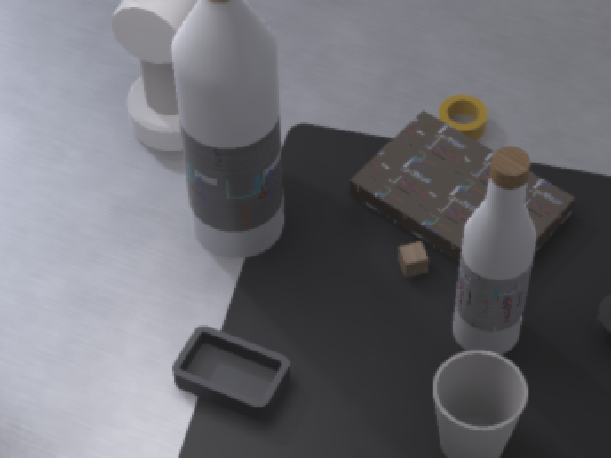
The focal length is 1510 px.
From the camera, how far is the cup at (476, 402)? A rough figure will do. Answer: 1.3 m.
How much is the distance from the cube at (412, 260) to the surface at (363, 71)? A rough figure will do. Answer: Looks like 0.3 m.
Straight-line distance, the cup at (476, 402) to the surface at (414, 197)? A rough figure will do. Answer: approx 0.2 m
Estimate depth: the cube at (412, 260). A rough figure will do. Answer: Roughly 1.4 m from the viewpoint.
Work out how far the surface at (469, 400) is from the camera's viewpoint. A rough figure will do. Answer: Looks like 1.3 m.
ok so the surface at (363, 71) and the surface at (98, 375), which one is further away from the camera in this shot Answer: It would be the surface at (363, 71).
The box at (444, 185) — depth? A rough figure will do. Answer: 1.4 m.
